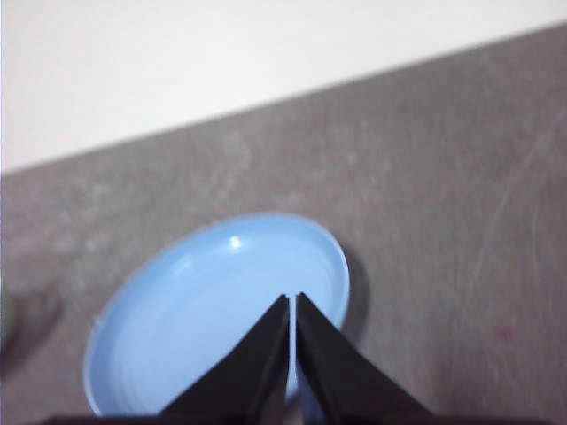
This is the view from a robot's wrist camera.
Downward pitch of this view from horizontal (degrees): 32
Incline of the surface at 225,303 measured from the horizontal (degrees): 1
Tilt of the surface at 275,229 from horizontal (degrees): 56
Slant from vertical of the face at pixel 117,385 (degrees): 40
